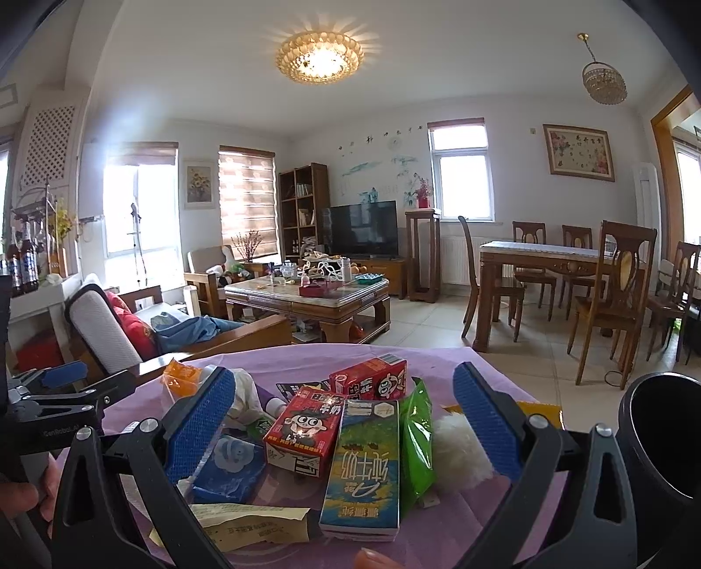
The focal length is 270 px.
(1) Find the distance between the surface at (x=252, y=308) and the camera.
Solution: Approximately 2.53 meters
(2) From where this photo was taken, how far away is the surface at (x=358, y=169)?
Solution: Approximately 4.08 meters
(3) Estimate depth: the surface at (x=563, y=264).
Solution: Approximately 1.40 meters
